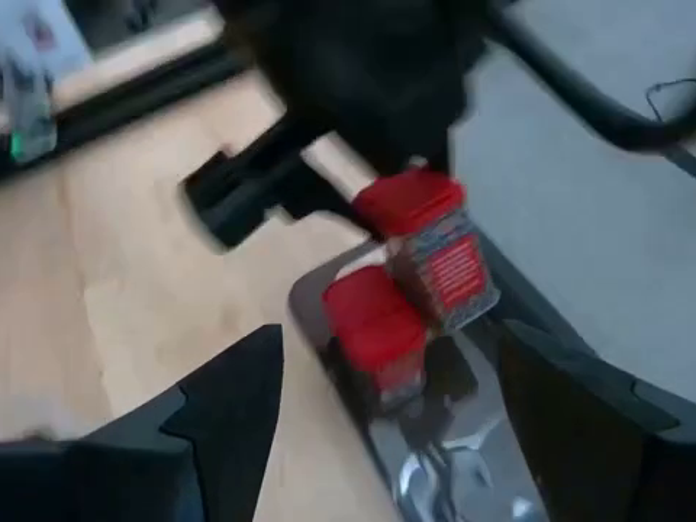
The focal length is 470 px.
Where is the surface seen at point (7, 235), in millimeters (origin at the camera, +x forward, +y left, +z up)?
(493, 363, 27)

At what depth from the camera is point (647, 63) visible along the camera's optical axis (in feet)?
5.664

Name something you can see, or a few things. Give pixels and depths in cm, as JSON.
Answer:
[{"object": "held box", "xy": [434, 254], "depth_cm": 24.6}]

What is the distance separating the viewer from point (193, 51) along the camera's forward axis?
1.979 ft

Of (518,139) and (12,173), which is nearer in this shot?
(12,173)

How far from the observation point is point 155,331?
0.401 meters

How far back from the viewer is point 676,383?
109.7cm

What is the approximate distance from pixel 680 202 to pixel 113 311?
1538 mm

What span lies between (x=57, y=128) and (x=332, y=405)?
0.477 m

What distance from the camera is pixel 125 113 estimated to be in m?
0.559

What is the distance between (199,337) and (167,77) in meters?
0.369

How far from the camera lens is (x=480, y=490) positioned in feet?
0.985

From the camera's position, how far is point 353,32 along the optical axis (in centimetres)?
15.9

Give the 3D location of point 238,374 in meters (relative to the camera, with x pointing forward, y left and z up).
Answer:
(0.077, 0.018, -0.019)

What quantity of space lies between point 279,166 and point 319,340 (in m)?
0.140

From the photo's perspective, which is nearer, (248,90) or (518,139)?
(248,90)

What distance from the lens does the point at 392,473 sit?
313 mm

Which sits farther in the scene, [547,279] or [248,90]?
[547,279]
